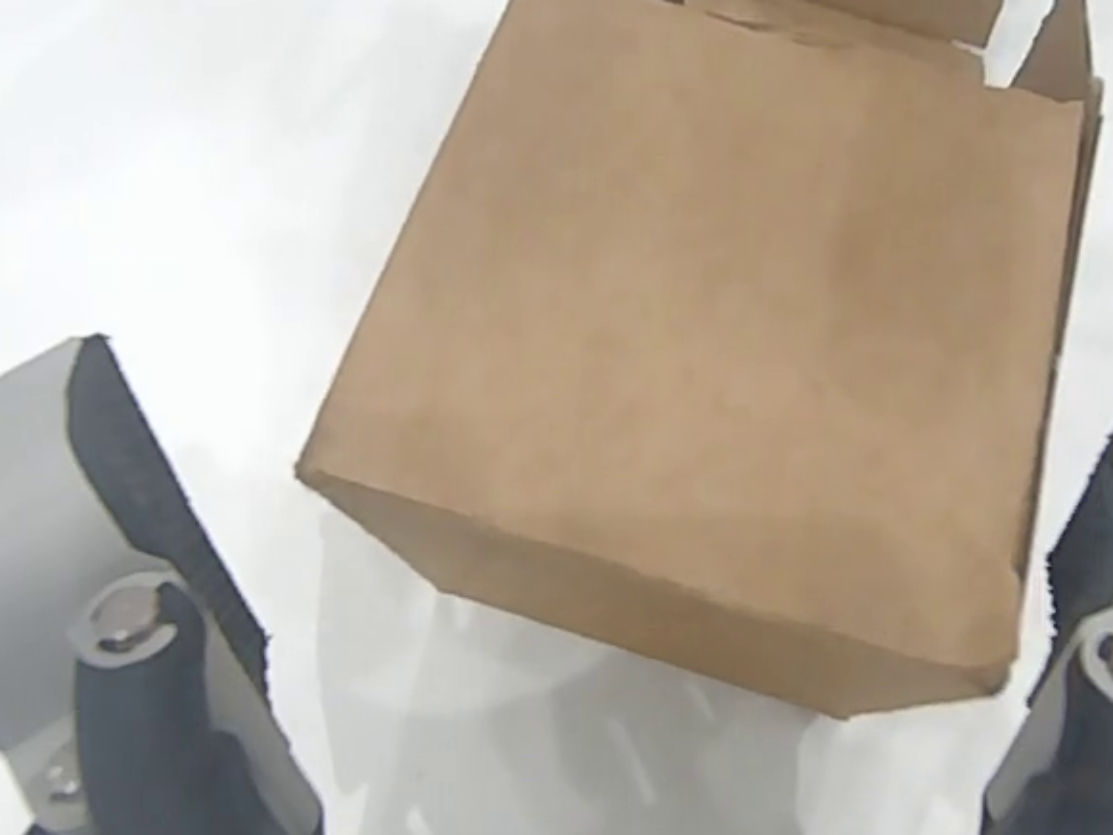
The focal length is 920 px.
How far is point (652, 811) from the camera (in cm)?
16.1
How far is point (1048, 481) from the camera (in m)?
0.186
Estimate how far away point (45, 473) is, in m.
0.082
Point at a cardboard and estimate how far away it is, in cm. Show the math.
Location: (696, 370)
Edge pixels: (414, 207), (1054, 370)
Span in pixels = √((1054 − 414)² + (370 − 207)²) = 660 px
Physical span ≈ 8.2 cm
Distance from the camera = focal length × physical span ÷ span in pixels = 920 × 8.2 ÷ 660 = 11.4 cm
